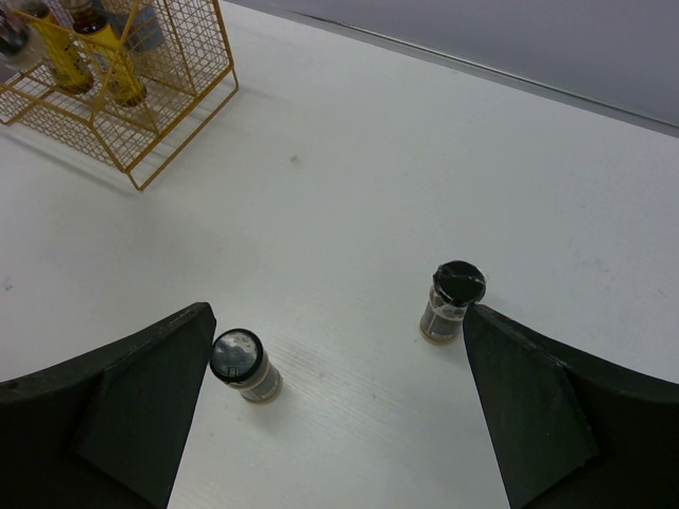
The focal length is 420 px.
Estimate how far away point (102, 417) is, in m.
0.082
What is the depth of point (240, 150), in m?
0.546
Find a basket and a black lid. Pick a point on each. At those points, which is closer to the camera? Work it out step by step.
Basket: pixel (171, 50), depth ≈ 56.2 cm
Black lid: pixel (458, 280), depth ≈ 32.9 cm
Compare the depths: 32.9 < 56.2
Answer: black lid
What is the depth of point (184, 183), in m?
0.520
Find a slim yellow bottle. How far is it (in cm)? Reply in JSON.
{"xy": [128, 90], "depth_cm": 52.3}
